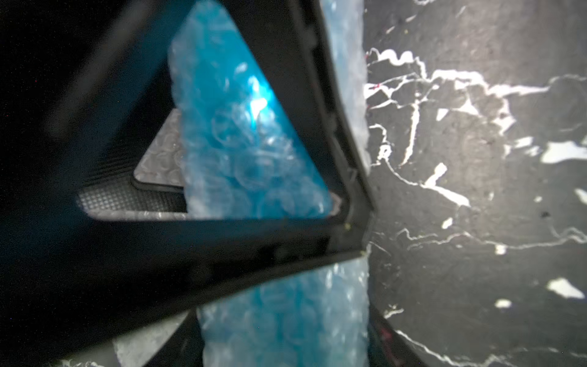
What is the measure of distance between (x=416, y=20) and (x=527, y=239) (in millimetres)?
92

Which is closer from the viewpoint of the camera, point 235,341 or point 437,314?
point 235,341

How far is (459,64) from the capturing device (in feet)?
0.264

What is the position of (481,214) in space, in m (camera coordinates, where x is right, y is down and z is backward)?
(0.080, 0.014, -0.083)

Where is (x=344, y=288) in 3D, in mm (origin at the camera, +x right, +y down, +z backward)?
(17, 30, -61)

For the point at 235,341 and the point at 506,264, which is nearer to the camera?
the point at 235,341

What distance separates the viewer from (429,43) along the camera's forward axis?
0.272 ft

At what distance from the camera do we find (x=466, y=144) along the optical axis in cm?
8.3

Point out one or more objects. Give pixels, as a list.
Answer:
- wine bottle (254, 143)

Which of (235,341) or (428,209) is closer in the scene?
(235,341)

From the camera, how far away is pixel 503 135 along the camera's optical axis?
0.258 feet

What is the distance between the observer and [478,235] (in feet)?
0.277

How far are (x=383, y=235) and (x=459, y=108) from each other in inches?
2.30

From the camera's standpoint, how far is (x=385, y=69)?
89 mm

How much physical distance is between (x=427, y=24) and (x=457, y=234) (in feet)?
0.268

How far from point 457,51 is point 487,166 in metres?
0.044

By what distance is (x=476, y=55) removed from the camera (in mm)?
79

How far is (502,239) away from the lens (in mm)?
82
